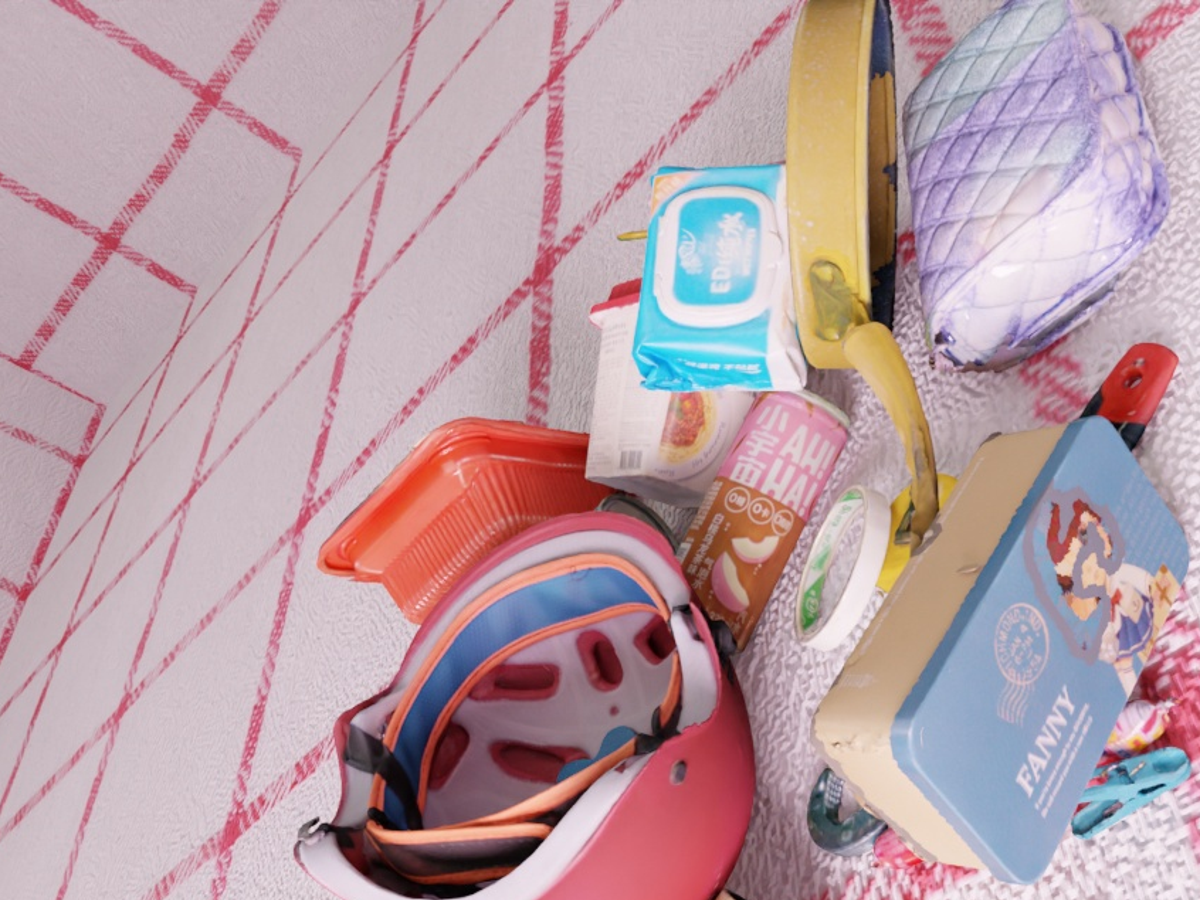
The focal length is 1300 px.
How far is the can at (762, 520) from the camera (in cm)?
72.3
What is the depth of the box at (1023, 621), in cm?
48.6
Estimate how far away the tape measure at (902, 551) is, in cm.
63.0
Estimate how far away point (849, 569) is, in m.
0.65
